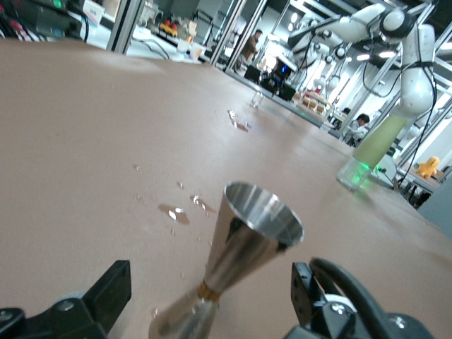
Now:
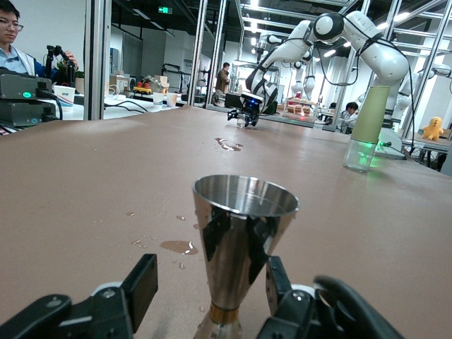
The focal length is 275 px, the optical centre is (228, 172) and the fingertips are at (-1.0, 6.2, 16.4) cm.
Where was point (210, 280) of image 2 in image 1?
[210, 264]
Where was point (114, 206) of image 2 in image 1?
[122, 154]
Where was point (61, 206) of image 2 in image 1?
[74, 139]
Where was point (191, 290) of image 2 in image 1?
[176, 256]
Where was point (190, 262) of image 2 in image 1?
[180, 230]
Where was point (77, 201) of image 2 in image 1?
[89, 138]
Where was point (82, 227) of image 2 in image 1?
[91, 166]
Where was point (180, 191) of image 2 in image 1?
[184, 157]
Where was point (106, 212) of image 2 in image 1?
[114, 158]
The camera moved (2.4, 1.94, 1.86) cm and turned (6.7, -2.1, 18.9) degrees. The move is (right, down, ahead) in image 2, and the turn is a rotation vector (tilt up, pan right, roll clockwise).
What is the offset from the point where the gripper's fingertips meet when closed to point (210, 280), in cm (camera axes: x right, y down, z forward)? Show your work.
Match in image 1: (210, 264)
Lens distortion: small
Corrected for the turn = (210, 264) rotated by (-6.7, 2.1, -18.9) degrees = (257, 300)
Shift in x = 257 - 210 = 47 px
Pixels from centre = 257 - 228 = 29 px
Depth = (focal length * move right - pixels from centre * move ahead) / shift = (275 * 2.4 - 29 * 1.86) / 47 = (660 - 53.94) / 47 = 606.06 / 47 = 12.9 cm
Right of the camera = (x - centre x) * depth / focal length = (210 - 228) * 12.9 / 275 = -0.8 cm
Down from the camera = (y - centre y) * depth / focal length = (280 - 172) * 12.9 / 275 = 5.1 cm
From the fingertips = (right, down, depth) - fingertips = (-0.8, 5.1, 12.9) - (-1.0, 6.2, 16.4) = (0.2, -1.1, -3.5) cm
Between the fingers? maybe
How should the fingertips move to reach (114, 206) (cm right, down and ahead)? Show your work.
Match in image 1: (122, 154)
Lens distortion: small
Corrected for the turn = (122, 154) rotated by (-6.7, 2.1, -18.9) degrees = (138, 219)
Shift in x = 138 - 114 = 24 px
Pixels from centre = 138 - 228 = -90 px
Depth = (focal length * move right - pixels from centre * move ahead) / shift = (275 * 2.4 - (-90) * 1.86) / 24 = (660 - (-167.4)) / 24 = 827.4 / 24 = 34.5 cm
Right of the camera = (x - centre x) * depth / focal length = (114 - 228) * 34.5 / 275 = -14.3 cm
Down from the camera = (y - centre y) * depth / focal length = (206 - 172) * 34.5 / 275 = 4.3 cm
From the fingertips = (right, down, depth) - fingertips = (-14.3, 4.3, 34.5) - (-1.0, 6.2, 16.4) = (-13.3, -1.9, 18.1) cm
Between the fingers? no
